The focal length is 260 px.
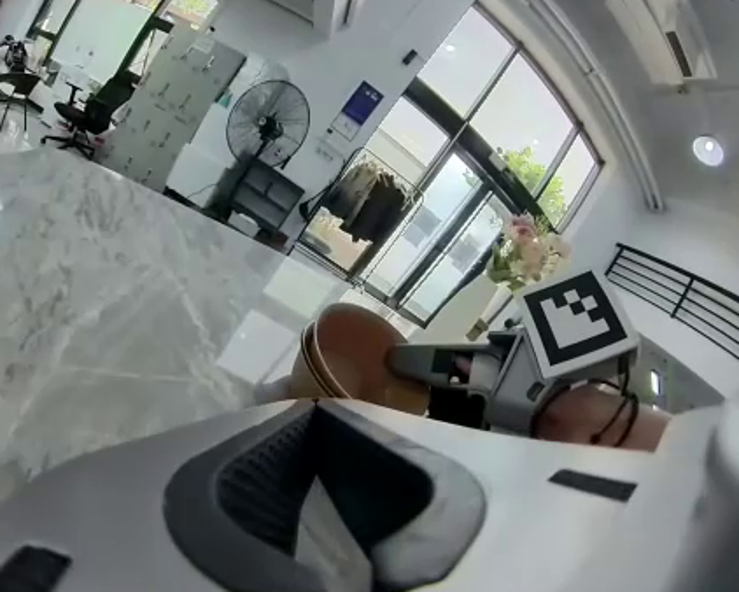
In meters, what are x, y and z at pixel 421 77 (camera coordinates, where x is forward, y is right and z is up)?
(2.772, 0.782, 2.722)

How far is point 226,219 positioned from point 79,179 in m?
2.60

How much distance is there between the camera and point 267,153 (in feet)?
8.22

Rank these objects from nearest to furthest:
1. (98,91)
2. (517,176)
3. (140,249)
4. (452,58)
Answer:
(140,249), (98,91), (452,58), (517,176)

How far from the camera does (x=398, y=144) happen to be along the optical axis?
3.10 meters

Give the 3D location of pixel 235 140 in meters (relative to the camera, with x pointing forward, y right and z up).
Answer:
(2.110, -1.271, 1.539)

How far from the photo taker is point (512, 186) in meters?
3.65

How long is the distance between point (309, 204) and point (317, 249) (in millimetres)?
740

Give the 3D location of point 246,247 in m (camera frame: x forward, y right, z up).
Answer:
(0.398, -0.202, 0.079)

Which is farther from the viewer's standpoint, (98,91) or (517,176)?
(517,176)

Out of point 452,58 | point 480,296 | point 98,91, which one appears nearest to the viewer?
point 480,296

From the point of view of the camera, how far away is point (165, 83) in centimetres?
163.4

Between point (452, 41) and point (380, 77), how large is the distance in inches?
52.58

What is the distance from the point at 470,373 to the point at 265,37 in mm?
3596

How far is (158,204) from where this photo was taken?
0.29m

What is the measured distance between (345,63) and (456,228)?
8.581ft

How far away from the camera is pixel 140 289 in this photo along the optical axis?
175mm

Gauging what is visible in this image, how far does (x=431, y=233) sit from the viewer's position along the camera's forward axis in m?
3.78

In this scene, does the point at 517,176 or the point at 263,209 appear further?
the point at 517,176

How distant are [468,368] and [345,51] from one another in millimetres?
3474

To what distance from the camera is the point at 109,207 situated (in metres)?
0.20

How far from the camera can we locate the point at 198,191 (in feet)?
7.02

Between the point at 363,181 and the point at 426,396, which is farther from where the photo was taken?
the point at 363,181
